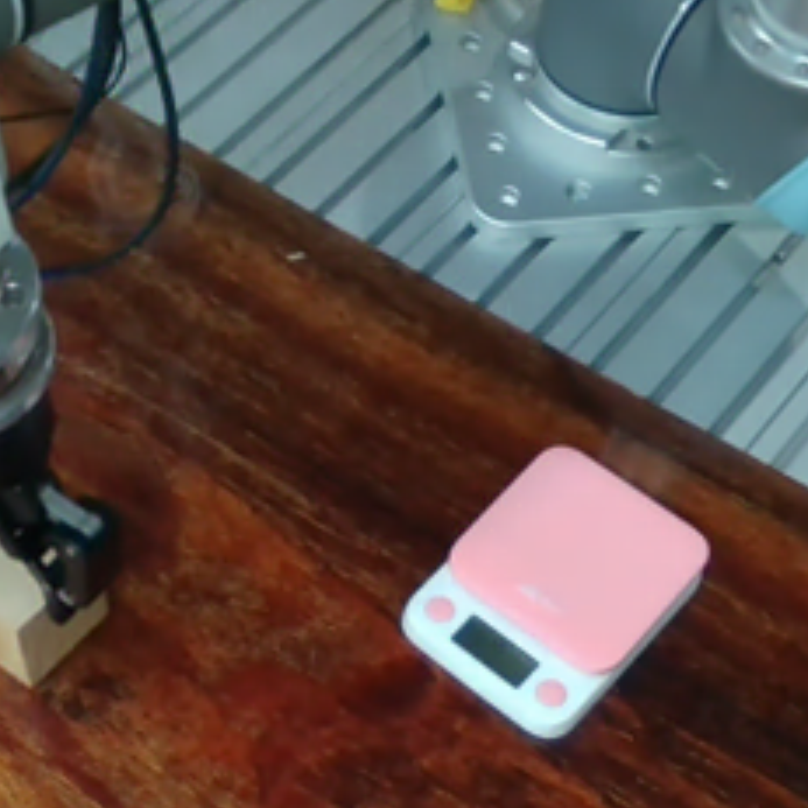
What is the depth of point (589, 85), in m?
0.982
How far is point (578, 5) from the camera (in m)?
0.945
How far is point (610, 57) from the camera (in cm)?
94.7
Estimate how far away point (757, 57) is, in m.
0.836
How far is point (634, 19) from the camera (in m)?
0.917
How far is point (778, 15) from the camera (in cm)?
81.2
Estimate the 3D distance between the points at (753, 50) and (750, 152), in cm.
6.5
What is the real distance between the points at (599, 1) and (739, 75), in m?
0.117
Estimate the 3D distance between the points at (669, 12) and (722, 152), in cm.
8.3
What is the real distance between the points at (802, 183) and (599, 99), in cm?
16.8
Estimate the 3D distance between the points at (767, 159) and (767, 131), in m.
0.018
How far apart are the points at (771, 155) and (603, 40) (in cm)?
13.4
